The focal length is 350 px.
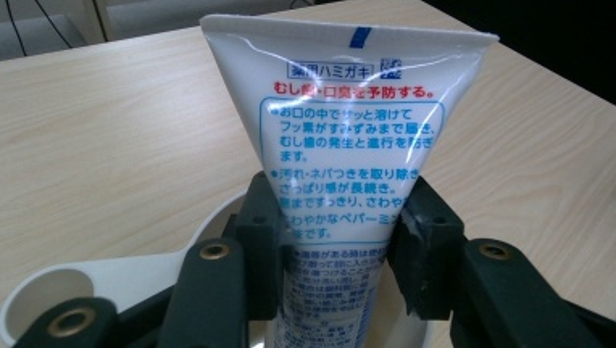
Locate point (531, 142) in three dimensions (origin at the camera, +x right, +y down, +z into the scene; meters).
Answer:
(0.208, -0.029, 0.328)

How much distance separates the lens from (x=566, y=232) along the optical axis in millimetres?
260

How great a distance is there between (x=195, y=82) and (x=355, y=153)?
27.7 centimetres

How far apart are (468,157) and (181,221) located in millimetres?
237

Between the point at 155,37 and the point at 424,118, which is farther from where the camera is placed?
the point at 155,37

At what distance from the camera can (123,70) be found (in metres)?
0.317

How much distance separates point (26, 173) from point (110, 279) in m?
0.192

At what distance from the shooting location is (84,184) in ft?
0.750

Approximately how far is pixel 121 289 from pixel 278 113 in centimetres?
6.2

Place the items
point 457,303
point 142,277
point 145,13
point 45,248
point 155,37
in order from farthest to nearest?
point 145,13 → point 155,37 → point 45,248 → point 142,277 → point 457,303

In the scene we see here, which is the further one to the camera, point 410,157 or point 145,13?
point 145,13

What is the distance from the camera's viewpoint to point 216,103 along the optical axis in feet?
0.997

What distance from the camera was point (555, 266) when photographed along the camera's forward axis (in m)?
0.238

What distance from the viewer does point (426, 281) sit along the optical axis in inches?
3.06

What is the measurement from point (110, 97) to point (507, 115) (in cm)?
37.3

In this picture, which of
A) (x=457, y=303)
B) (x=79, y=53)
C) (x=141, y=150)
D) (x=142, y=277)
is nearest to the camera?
(x=457, y=303)

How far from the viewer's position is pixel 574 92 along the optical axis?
0.403 m

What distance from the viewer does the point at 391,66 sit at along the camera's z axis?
0.255 ft

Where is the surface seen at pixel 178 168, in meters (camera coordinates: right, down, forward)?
(-0.094, -0.004, 0.250)

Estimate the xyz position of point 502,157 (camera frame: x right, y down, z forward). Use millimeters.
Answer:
(170, -15, 309)

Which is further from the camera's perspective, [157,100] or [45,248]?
[157,100]

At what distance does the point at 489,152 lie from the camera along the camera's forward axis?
30.9 centimetres
